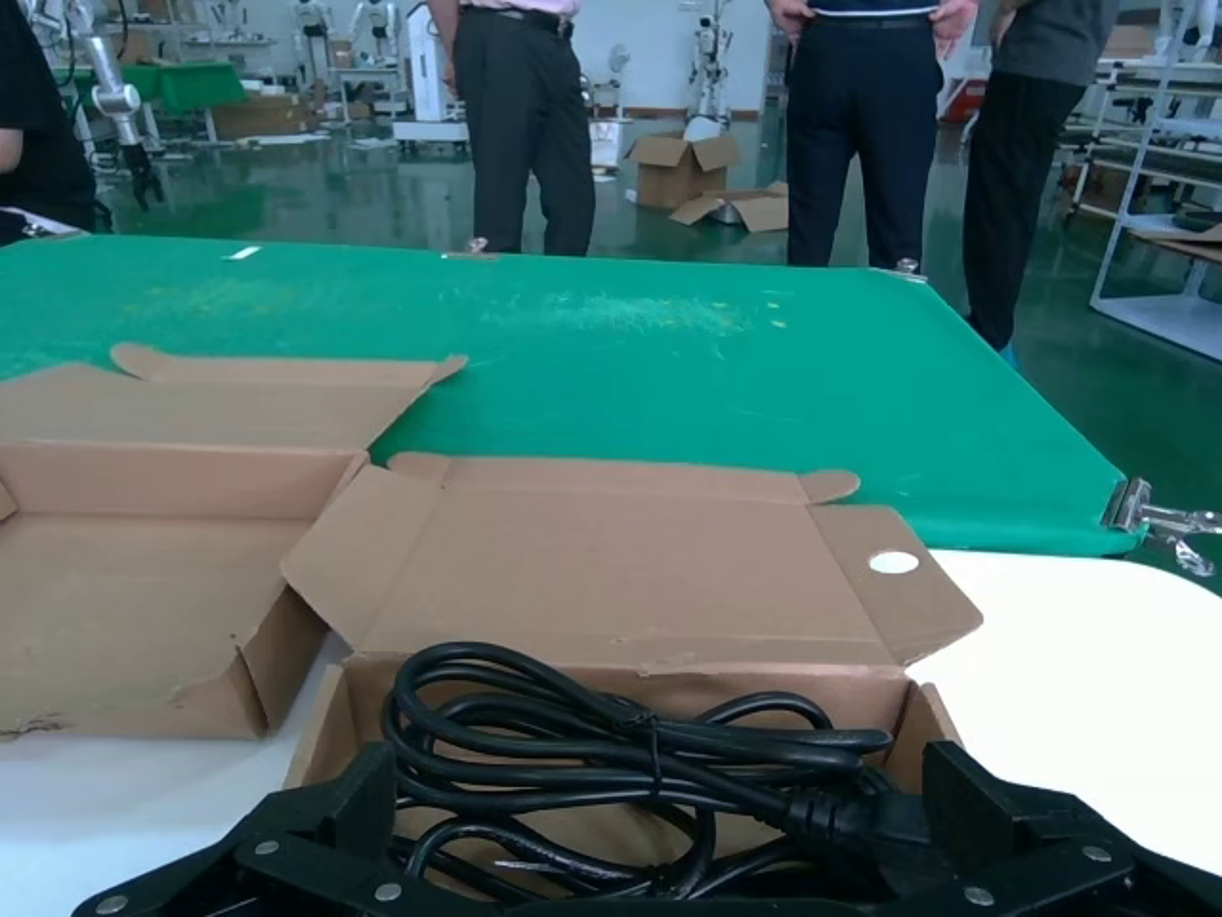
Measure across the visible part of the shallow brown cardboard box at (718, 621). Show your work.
Physical span ≈ 29.0 cm
Edges: (327, 619), (976, 623)
Apparent span = √((976 − 327)² + (623 − 619)²) = 649 px
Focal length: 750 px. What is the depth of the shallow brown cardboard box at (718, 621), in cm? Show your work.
Depth = focal length × physical span ÷ apparent span = 750 × 29.0 ÷ 649 = 33.5 cm
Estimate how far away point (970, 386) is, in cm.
63.9
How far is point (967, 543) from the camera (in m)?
0.477
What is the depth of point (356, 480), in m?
0.418
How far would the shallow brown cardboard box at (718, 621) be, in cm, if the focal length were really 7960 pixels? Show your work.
Depth = focal length × physical span ÷ apparent span = 7960 × 29.0 ÷ 649 = 355.7 cm
